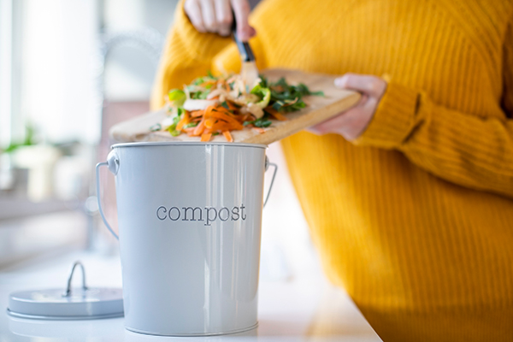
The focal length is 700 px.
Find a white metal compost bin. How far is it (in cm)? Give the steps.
Pixel: (189, 234)
Endpoints: (184, 144), (194, 333)
Apparent span = √((194 − 184)² + (333 − 144)²) = 189 px
Actual span ≈ 21.4 cm
Depth = focal length × actual span / apparent span = 700 × 21.4 / 189 = 79.3 cm
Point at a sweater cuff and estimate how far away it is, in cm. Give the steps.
Pixel: (392, 118)
Endpoints: (374, 145), (410, 89)
Apparent span = √((410 − 374)² + (145 − 89)²) = 67 px
Actual span ≈ 10.1 cm
Depth = focal length × actual span / apparent span = 700 × 10.1 / 67 = 105.5 cm
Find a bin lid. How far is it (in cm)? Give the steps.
Pixel: (67, 303)
Endpoints: (8, 304), (122, 300)
Apparent span = √((122 − 8)² + (304 − 300)²) = 114 px
Actual span ≈ 14.3 cm
Depth = focal length × actual span / apparent span = 700 × 14.3 / 114 = 87.8 cm
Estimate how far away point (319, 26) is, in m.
1.30
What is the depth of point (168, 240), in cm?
77.7
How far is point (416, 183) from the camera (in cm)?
121.2
